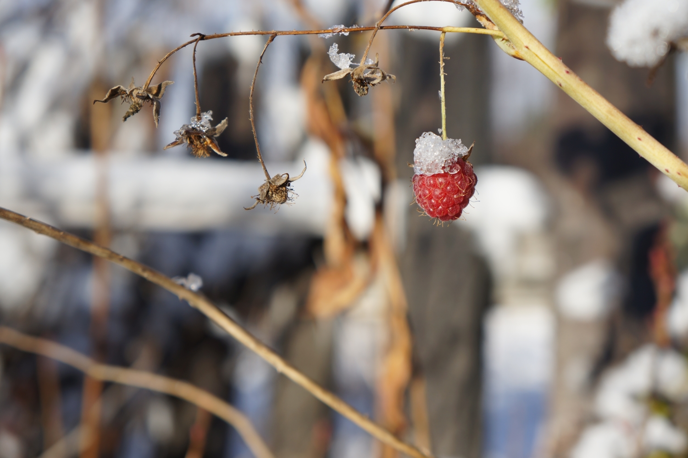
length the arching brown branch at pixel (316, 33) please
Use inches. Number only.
2.9
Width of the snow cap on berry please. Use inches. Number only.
0.5
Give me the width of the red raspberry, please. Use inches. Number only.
0.5
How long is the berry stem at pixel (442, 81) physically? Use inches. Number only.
1.0
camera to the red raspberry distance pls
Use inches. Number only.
7.0
